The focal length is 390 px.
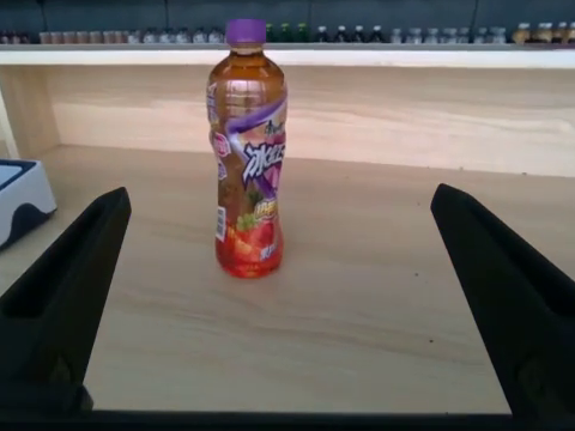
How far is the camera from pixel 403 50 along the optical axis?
462 millimetres

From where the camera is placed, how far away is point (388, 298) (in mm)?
344

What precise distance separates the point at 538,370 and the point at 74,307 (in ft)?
0.310

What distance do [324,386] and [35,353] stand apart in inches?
9.08

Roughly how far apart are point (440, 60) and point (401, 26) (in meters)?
1.540

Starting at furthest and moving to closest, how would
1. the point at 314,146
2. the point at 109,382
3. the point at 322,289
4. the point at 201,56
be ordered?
the point at 314,146 → the point at 201,56 → the point at 322,289 → the point at 109,382

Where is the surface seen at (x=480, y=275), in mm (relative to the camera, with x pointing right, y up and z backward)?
(48, -15, -101)

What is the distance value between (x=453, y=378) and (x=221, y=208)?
0.710ft

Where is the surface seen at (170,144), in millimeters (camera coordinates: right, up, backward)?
(-207, 125, -675)

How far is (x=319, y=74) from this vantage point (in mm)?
596

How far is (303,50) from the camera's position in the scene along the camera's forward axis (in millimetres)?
477

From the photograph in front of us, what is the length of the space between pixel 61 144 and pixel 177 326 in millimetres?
573

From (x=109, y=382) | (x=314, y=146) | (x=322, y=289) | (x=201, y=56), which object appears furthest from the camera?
(x=314, y=146)

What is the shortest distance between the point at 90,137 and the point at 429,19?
1.625 meters

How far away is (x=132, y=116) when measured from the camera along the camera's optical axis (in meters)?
0.663

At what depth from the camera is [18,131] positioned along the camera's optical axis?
23.97 inches

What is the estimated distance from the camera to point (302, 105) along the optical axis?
0.622 metres

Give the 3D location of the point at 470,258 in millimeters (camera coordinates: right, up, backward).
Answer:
(48, -11, -107)

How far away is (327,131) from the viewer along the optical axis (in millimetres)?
633

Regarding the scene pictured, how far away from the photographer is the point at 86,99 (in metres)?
0.664

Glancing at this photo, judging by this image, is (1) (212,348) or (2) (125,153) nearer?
(1) (212,348)

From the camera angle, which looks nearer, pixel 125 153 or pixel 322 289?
pixel 322 289

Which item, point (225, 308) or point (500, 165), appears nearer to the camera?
point (225, 308)
